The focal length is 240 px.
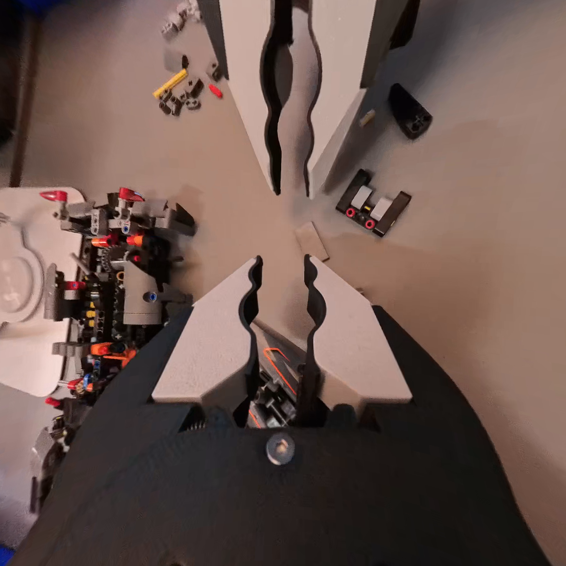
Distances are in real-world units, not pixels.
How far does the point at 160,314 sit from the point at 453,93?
0.851 feet

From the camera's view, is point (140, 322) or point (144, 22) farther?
point (144, 22)

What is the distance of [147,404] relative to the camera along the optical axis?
6.1 cm

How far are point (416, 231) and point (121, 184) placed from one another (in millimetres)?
277

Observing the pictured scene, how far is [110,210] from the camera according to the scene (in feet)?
0.674

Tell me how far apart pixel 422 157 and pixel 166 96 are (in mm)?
238

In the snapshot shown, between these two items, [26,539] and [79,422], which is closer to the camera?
[26,539]

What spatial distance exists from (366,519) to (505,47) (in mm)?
263

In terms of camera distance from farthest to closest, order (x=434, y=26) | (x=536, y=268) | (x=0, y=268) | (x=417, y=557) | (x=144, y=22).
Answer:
(x=0, y=268)
(x=144, y=22)
(x=434, y=26)
(x=536, y=268)
(x=417, y=557)

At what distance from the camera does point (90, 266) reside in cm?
21.3

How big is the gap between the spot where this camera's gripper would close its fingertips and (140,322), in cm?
11.3

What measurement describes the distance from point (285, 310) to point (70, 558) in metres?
0.156

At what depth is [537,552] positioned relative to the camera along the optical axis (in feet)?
0.131

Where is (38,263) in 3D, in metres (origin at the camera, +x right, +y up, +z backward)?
(-0.266, 0.021, -0.258)

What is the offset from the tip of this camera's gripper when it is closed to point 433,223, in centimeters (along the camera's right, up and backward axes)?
(10.3, 2.5, -1.0)

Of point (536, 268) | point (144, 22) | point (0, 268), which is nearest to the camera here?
point (536, 268)

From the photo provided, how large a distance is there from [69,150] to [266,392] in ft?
1.112

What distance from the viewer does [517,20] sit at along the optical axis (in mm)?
155

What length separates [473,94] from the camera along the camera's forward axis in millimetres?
160

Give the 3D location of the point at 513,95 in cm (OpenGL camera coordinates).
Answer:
(14.9, 12.1, -15.3)

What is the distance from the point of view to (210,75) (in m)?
0.216

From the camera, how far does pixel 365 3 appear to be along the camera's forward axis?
8.9 cm

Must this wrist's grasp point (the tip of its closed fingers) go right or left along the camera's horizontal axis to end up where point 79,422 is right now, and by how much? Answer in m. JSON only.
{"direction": "left", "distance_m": 0.157}

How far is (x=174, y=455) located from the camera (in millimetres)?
48

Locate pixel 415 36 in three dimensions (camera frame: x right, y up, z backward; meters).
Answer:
(0.096, 0.179, -0.173)

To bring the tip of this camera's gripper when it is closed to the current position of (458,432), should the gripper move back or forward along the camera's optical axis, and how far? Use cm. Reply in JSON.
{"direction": "back", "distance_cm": 9.6}

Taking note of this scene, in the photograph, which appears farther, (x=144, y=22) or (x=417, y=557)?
(x=144, y=22)
